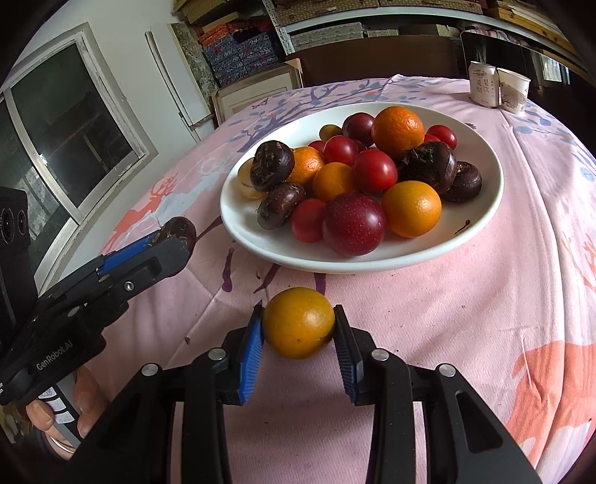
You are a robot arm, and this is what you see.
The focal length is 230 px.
Q1. Could you tell me the width of the small orange citrus?
a) 34mm
b) 57mm
A1. a

Q2. Which would the camera see as farther away: the chestnut or the small orange citrus?
a) the small orange citrus
b) the chestnut
A2. b

Q3. Distance of the small orange citrus at (299, 322) relative to the chestnut at (181, 229)?
a) 136mm
b) 342mm
c) 216mm
d) 86mm
A3. d

